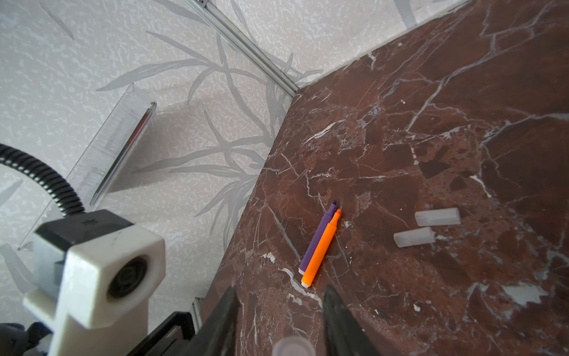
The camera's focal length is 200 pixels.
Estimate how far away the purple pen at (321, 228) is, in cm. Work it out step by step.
True size ≈ 12.3 cm
Endpoints: (299, 272), (335, 201)
Size in the image = √((335 − 299)² + (272 − 201)²) = 80 px
Depth = focal length × true size / size in the image = 200 × 12.3 / 80 = 30.8 cm
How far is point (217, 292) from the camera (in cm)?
53.0
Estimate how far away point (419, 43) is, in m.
0.345
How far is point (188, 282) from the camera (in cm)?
61.4
